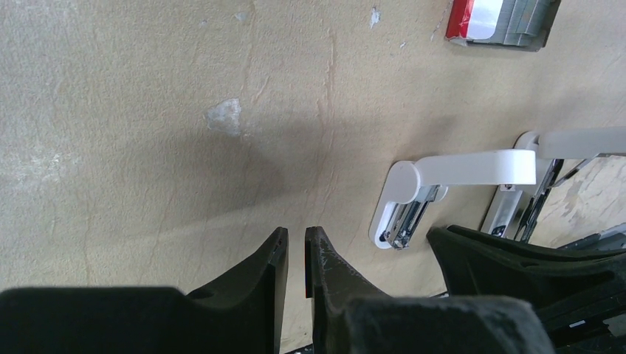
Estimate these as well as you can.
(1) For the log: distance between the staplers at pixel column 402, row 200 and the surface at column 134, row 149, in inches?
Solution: 5.5 in
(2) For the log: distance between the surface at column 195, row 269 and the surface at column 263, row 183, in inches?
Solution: 2.3 in
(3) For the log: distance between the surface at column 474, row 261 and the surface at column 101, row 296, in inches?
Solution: 8.6 in
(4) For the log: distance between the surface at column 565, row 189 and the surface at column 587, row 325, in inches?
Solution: 9.3 in
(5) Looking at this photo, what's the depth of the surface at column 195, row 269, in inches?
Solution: 6.6 in
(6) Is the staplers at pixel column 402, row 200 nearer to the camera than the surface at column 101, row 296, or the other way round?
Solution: the surface at column 101, row 296
